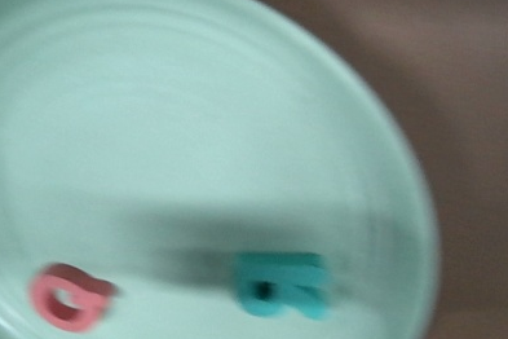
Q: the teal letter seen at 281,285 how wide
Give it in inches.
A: 0.9
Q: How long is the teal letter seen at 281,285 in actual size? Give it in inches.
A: 1.4
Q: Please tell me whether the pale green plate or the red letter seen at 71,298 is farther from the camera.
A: red letter
